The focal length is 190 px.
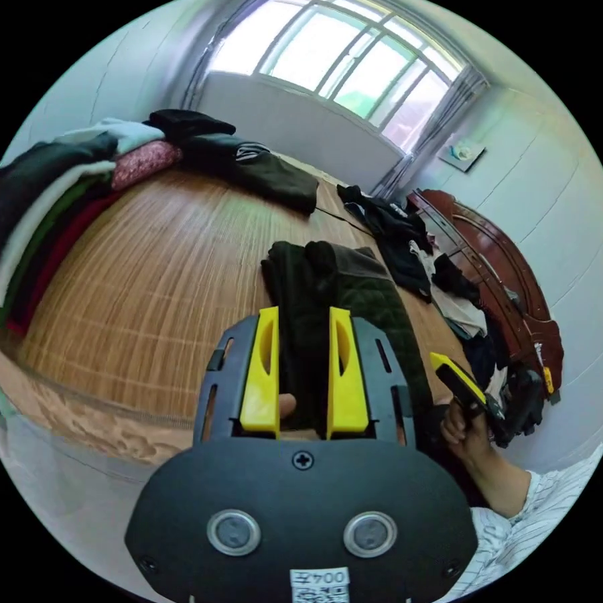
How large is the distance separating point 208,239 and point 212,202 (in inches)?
7.98

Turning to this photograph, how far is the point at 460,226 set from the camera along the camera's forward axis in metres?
1.529

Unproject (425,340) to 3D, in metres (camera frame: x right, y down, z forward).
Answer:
(0.466, 0.141, 0.607)

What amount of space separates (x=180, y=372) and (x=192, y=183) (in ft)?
2.120

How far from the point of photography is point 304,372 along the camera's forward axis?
0.913 ft

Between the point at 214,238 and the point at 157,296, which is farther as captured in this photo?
the point at 214,238

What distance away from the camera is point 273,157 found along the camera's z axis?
75.5cm

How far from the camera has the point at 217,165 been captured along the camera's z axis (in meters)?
0.595

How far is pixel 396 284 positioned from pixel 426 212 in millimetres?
1820

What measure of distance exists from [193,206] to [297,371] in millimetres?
539

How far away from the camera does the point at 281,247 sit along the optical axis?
1.422 ft

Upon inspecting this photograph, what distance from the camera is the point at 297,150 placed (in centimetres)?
197.8

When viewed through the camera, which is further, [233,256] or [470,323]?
[470,323]

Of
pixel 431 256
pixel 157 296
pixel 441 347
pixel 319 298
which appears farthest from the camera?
pixel 431 256

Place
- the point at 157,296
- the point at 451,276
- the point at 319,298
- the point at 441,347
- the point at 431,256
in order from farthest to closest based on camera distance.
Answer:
the point at 431,256 → the point at 451,276 → the point at 441,347 → the point at 319,298 → the point at 157,296

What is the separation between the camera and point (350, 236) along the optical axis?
31.90 inches

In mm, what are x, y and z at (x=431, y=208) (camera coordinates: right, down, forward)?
(1555, -1137, 1803)

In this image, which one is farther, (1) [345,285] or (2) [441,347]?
(2) [441,347]

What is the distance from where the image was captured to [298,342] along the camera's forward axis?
0.304m

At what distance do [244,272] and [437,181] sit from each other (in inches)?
114.99

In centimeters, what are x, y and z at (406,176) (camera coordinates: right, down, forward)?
(155.4, -189.1, 222.6)

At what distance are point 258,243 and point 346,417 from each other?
49.1 centimetres

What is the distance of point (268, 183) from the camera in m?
0.662
